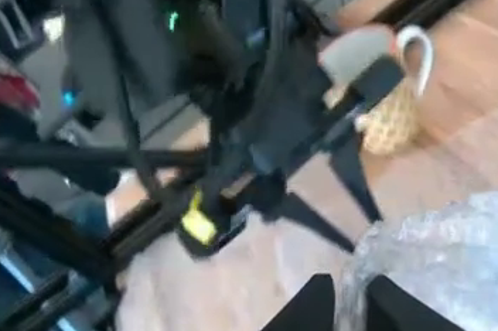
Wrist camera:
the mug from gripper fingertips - 35.2 cm.
